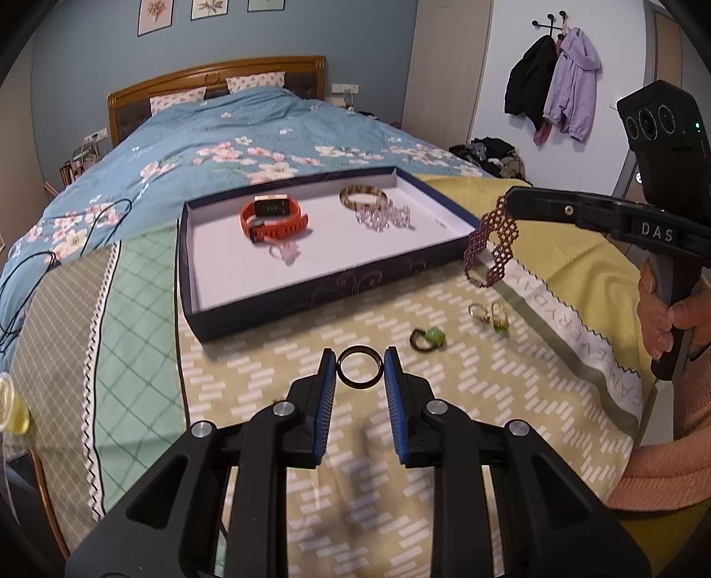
1. Estimate depth: the surface at (446, 117). Report lengths in cm.
Around 189.0 cm.
2. depth from camera for the surface at (344, 293)
Report lengths in cm.
Around 21.4 cm.
3. Find the depth of the surface at (509, 412). Report lengths in cm.
Around 15.3 cm.
4. From where this photo was taken, how far away is the surface at (205, 264) in cm?
Around 23.0 cm.
